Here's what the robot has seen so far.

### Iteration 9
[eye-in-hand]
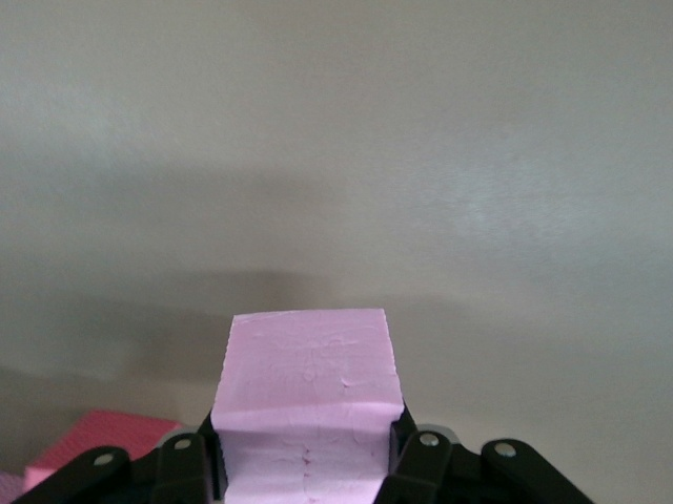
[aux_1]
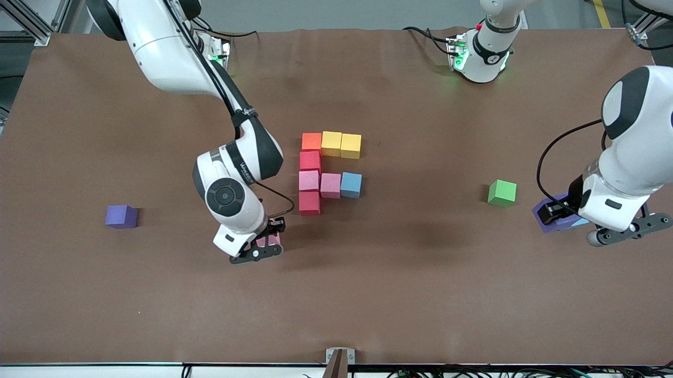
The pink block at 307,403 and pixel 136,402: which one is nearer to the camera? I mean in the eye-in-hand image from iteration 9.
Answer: The pink block at 307,403 is closer to the camera.

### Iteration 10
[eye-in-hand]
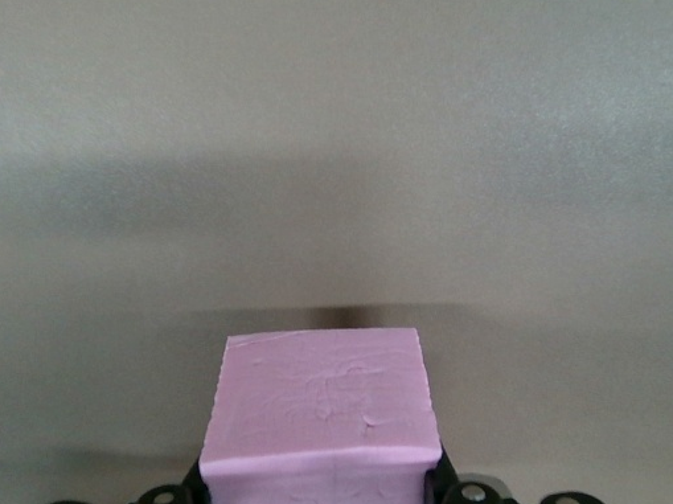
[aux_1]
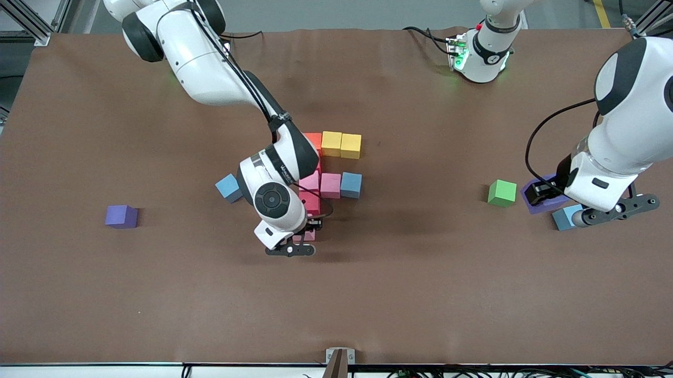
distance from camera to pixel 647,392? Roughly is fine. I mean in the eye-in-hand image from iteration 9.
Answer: I'd say 27 centimetres.

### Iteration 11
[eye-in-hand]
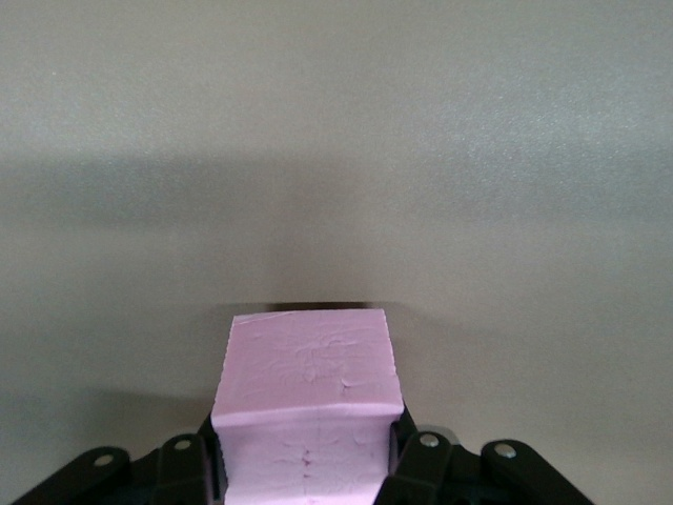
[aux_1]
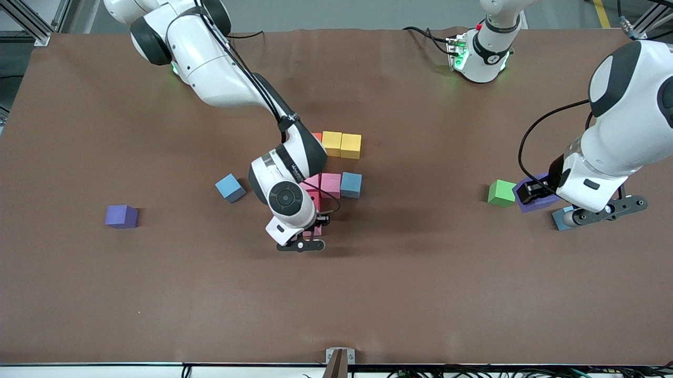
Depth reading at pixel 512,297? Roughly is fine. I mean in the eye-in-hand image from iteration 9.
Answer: About 26 centimetres.
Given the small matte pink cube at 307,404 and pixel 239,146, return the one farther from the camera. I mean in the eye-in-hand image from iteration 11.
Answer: Pixel 239,146 is further away.
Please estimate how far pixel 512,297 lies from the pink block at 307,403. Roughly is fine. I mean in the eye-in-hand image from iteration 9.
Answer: Estimated: 18 centimetres.
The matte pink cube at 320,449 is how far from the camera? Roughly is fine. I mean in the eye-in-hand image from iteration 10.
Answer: I'd estimate 13 centimetres.
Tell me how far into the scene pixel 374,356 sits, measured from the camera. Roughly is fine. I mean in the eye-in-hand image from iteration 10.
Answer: It's roughly 16 centimetres from the lens.
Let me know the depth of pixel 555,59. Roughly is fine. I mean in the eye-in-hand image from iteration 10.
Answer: 19 centimetres, roughly.
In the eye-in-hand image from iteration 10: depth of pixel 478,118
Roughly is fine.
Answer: Maybe 20 centimetres.
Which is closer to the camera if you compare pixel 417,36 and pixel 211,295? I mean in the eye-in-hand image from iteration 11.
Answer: That's pixel 417,36.
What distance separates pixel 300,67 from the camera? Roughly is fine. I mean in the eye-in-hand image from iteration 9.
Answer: About 24 centimetres.
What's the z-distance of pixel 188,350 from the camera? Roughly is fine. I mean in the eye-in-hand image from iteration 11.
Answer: Roughly 20 centimetres from the viewpoint.
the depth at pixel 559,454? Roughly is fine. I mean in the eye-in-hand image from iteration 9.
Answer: It's roughly 28 centimetres from the lens.
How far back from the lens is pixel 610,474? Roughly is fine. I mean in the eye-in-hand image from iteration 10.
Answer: Estimated at 22 centimetres.
